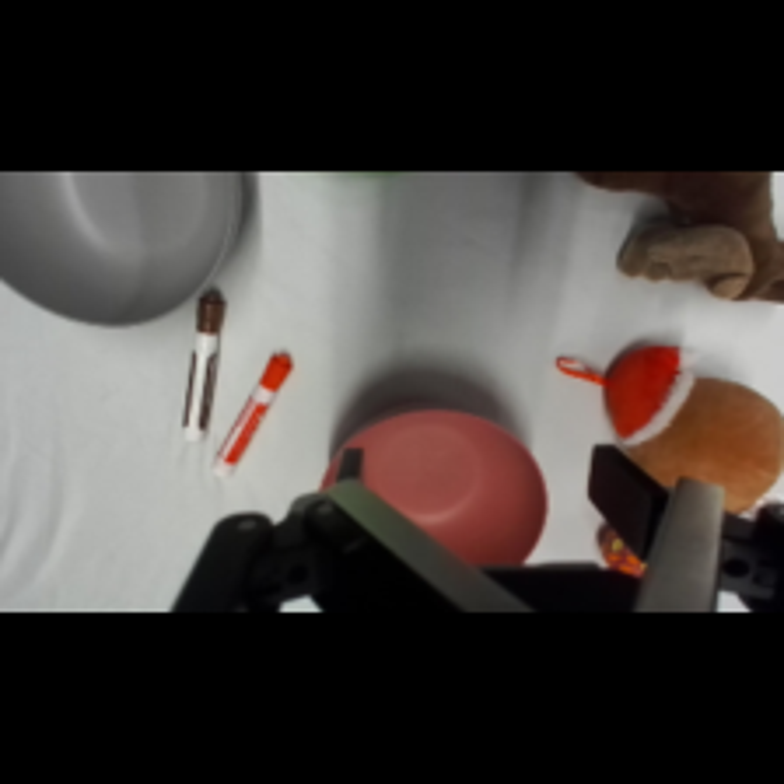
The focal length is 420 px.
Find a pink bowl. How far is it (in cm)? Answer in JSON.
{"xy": [463, 481], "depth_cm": 37.7}
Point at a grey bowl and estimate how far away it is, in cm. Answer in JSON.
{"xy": [113, 250], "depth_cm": 31.1}
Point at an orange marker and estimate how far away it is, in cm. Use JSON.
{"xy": [281, 365], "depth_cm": 33.3}
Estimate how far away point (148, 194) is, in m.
0.299
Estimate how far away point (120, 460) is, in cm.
37.8
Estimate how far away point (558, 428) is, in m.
0.363
